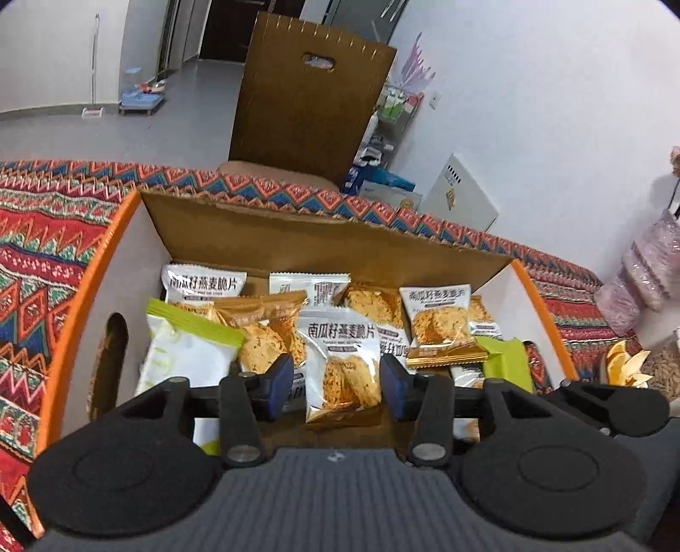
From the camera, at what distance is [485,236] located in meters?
0.430

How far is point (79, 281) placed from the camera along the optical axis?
0.600 ft

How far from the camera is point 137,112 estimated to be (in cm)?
176.7

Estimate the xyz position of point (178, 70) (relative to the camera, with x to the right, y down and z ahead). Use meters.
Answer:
(-1.766, -2.349, 2.591)

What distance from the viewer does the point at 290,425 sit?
177mm

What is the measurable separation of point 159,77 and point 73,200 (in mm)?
3111

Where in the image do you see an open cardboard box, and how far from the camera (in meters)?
[323, 238], 0.223 meters

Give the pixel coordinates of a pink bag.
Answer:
(650, 276)

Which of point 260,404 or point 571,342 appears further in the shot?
point 571,342

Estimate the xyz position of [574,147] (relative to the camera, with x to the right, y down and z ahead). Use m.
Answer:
(0.654, -0.376, 0.637)

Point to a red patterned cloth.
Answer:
[38,255]

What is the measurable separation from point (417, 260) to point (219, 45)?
4359 mm

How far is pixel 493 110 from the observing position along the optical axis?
959 millimetres

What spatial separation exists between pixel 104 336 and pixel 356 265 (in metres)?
0.181

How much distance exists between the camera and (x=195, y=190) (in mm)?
289

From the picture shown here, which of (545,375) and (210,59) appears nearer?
(545,375)

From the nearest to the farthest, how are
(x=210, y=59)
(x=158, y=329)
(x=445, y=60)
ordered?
(x=158, y=329) < (x=445, y=60) < (x=210, y=59)

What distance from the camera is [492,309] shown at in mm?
282

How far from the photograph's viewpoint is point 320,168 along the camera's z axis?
2.893 feet

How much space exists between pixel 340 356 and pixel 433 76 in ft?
5.623

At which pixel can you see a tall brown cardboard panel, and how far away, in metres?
(310,102), 0.750 metres
